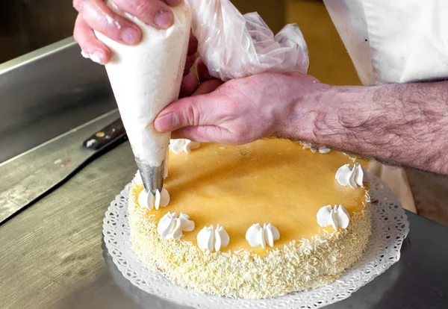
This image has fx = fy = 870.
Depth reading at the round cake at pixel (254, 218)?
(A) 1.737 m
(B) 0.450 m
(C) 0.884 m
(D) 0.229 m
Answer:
(C) 0.884 m
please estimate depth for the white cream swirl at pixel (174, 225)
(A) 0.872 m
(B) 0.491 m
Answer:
(A) 0.872 m
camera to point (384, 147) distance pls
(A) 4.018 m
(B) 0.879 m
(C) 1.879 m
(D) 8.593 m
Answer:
(B) 0.879 m
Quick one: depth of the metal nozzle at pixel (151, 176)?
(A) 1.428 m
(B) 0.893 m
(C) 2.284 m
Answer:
(B) 0.893 m
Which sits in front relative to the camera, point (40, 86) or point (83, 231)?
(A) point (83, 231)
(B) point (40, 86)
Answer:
(A) point (83, 231)
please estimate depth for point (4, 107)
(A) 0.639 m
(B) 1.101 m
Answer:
(B) 1.101 m
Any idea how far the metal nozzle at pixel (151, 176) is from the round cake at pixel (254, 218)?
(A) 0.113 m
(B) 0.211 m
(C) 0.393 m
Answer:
(A) 0.113 m
